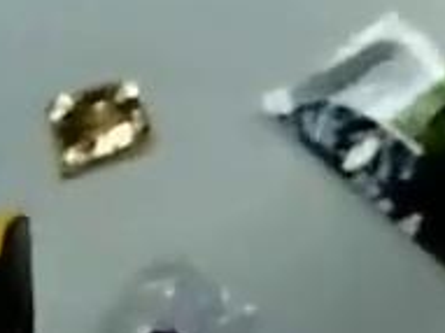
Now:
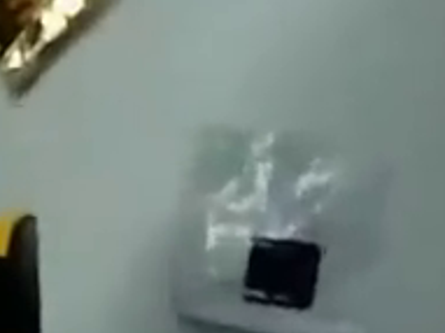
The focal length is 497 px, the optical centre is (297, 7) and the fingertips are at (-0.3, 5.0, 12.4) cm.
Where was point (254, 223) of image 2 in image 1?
[164, 318]
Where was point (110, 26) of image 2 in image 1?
[142, 163]
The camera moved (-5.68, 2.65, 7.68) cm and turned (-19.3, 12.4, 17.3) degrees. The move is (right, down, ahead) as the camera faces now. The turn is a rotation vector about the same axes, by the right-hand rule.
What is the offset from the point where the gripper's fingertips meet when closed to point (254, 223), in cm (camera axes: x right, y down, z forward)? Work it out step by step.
In image 1: (164, 318)
Lens distortion: large, but it mostly cancels out here
Corrected for the turn = (164, 318) rotated by (19.3, -12.4, -17.3) degrees = (140, 169)
Parallax in x = 140 − 254 = -114 px
Pixels from centre = 140 − 297 = -157 px
Depth = (focal length × move right − pixels from centre × move ahead) / parallax = (497 × (-5.68) − (-157) × 7.68) / (-114) = (-2822.96 − (-1205.76)) / (-114) = -1617.2 / (-114) = 14.2 cm
Right of the camera ≈ -1.3 cm
Down from the camera ≈ 6.6 cm
Offset = (right, down, depth) − fingertips = (-1.3, 6.6, 14.2) − (-0.3, 5.0, 12.4) = (-1.0, 1.6, 1.8) cm
Would closing now pinch that exact spot? no
